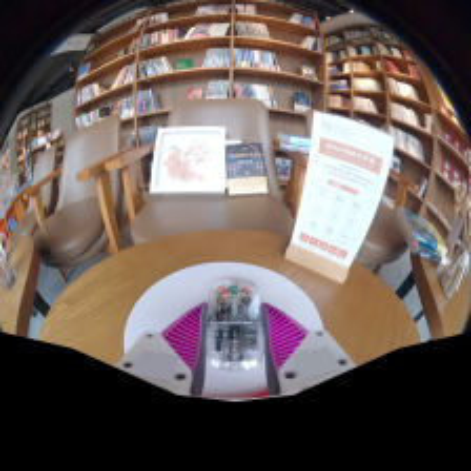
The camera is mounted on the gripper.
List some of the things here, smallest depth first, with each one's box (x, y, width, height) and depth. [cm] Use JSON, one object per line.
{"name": "white paper sign", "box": [290, 111, 103, 156], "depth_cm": 17.2}
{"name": "white round placemat", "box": [124, 263, 200, 134], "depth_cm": 21.8}
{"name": "wooden sign holder", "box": [286, 244, 63, 40], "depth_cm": 25.2}
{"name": "white framed picture", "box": [149, 126, 76, 67], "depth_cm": 67.8}
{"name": "dark blue book", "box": [225, 143, 42, 53], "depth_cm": 69.2}
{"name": "brown leather chair", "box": [124, 99, 170, 145], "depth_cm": 69.8}
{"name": "dark blue book", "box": [294, 93, 15, 18], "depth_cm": 134.3}

